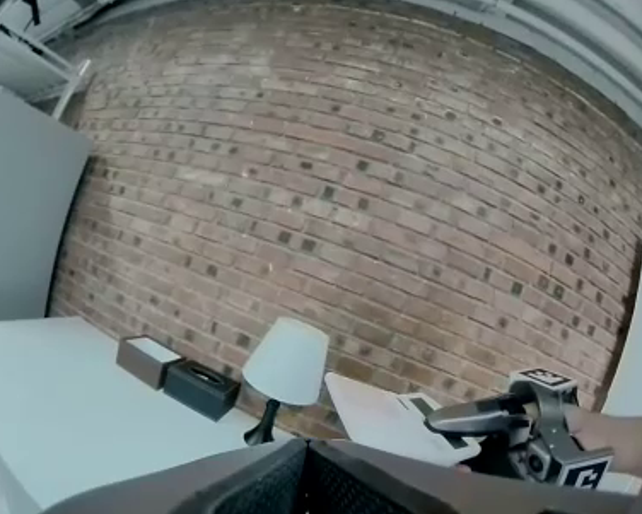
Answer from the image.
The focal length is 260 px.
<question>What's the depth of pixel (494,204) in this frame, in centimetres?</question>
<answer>76.6 centimetres</answer>
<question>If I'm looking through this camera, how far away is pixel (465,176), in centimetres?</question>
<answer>78.9 centimetres</answer>
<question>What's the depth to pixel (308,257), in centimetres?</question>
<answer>79.1 centimetres</answer>
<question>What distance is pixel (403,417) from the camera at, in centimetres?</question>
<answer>23.3 centimetres</answer>
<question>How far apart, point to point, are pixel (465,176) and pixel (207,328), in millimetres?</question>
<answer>978 millimetres</answer>
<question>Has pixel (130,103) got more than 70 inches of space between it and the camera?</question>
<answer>nope</answer>
